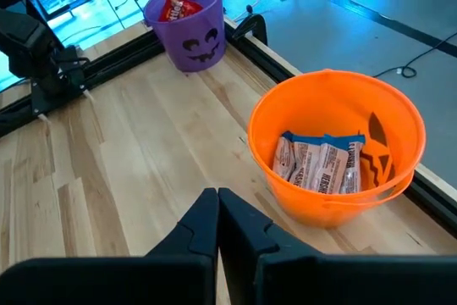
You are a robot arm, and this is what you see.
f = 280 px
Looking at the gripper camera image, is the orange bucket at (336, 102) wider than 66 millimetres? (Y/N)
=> Y
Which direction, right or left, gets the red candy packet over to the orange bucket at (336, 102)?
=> right
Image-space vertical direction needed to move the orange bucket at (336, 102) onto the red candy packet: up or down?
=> up
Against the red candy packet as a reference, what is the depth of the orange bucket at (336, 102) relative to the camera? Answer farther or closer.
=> closer
